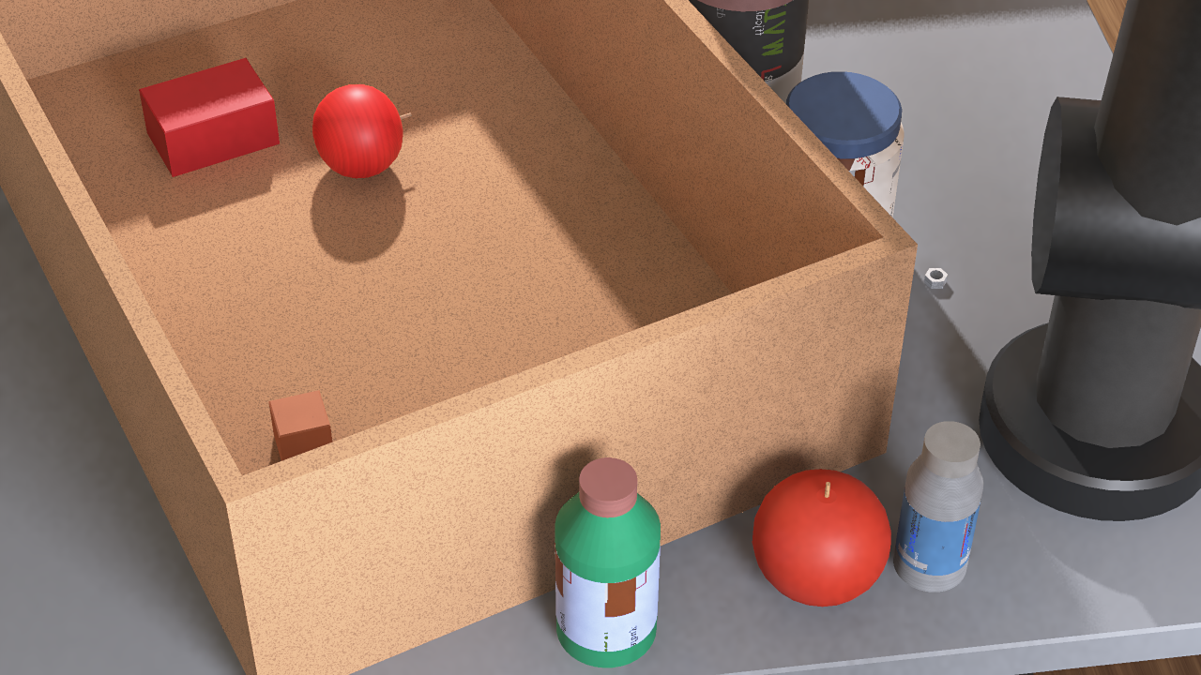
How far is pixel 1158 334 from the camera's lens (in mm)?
1163

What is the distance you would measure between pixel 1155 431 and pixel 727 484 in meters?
0.25

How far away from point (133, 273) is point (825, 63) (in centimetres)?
52.1

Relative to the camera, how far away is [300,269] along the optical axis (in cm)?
137.7

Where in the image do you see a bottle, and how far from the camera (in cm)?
[939, 509], 114.5 cm

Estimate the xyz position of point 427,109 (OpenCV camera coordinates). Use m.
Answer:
(-0.123, -0.162, 1.495)

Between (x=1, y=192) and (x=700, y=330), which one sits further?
(x=1, y=192)

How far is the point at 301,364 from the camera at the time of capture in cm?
131.6

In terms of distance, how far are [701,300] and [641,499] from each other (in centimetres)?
27.7

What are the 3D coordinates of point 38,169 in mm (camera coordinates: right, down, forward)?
(-326, -98, 1226)

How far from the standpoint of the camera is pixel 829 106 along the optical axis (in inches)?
52.17

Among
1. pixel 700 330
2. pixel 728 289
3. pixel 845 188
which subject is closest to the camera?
pixel 700 330

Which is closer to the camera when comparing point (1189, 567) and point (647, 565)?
point (647, 565)

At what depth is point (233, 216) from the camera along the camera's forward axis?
1.41 m

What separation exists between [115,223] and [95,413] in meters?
0.17

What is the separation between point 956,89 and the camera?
4.986 ft

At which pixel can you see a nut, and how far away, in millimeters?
(937,275), 1377 millimeters

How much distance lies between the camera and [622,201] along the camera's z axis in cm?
142.7

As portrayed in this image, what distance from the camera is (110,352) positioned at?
1.21 metres
